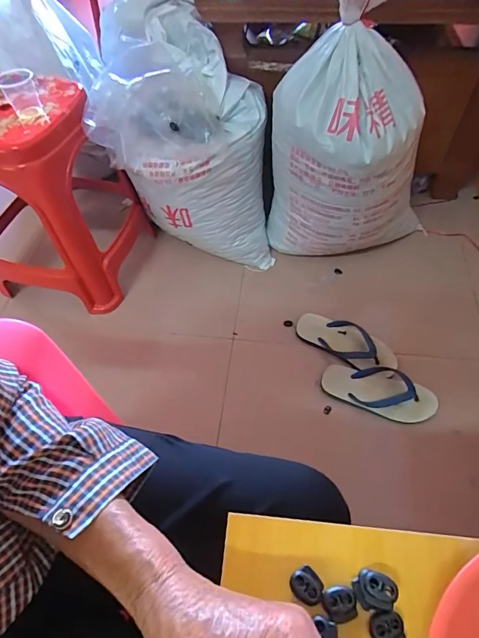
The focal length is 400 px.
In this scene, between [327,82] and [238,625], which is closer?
[238,625]

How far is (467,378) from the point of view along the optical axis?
882 mm

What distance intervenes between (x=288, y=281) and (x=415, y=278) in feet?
1.05

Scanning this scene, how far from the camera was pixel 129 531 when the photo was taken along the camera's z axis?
269 millimetres

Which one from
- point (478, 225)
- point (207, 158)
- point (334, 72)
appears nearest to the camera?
point (334, 72)

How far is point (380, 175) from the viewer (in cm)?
78.0

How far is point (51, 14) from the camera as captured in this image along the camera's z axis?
989 millimetres

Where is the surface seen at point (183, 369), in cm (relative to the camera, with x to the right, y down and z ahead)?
(-12.5, 11.1, 91.9)

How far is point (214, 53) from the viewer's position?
0.85 metres

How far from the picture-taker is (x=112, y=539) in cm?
26.6

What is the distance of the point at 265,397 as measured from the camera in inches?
34.84

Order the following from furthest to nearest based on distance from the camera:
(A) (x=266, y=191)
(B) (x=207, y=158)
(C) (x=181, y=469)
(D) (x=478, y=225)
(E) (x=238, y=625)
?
(D) (x=478, y=225)
(A) (x=266, y=191)
(B) (x=207, y=158)
(C) (x=181, y=469)
(E) (x=238, y=625)

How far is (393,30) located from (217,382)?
0.84m

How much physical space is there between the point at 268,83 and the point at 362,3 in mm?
307

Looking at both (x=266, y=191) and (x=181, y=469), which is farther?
(x=266, y=191)

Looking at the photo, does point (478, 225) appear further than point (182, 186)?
Yes

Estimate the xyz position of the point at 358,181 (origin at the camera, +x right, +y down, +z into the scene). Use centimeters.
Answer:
(24.0, -27.9, 79.5)

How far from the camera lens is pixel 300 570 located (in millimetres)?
281

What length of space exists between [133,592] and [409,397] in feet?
2.32

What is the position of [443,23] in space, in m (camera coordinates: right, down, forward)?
(0.424, -0.615, 0.804)

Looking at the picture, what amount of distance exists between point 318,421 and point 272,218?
518mm

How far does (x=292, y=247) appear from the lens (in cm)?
103.1

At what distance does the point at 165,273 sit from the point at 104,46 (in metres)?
0.58
